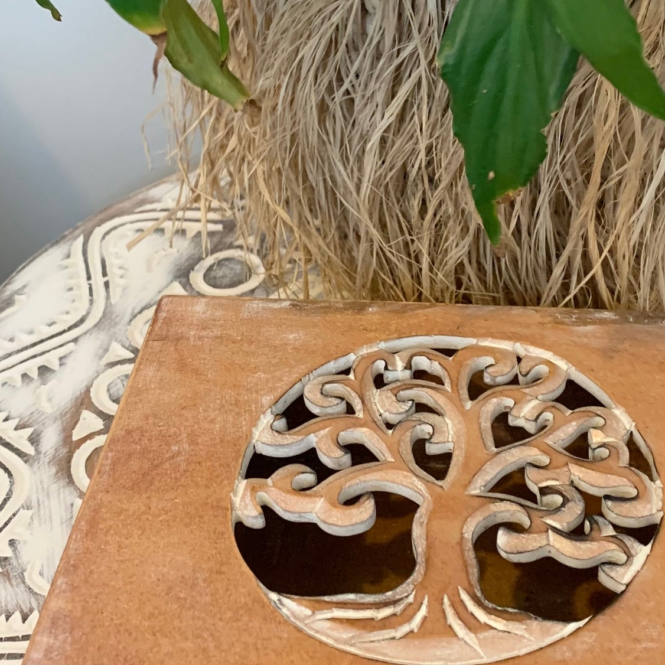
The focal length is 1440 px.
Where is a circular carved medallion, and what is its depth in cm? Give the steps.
Position in the image: (446, 503)
Edges: (233, 509), (659, 493)
Size in pixels = √((659 - 233)² + (509 - 493)²) = 426 px
Actual size ≈ 12.7 cm
Depth = focal length · actual size / size in pixels = 1440 · 12.7 / 426 = 42.9 cm
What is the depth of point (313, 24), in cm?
48.2
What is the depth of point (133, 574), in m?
0.39
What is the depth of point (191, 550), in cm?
40.0
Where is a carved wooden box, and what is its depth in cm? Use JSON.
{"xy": [457, 601], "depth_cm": 39.1}
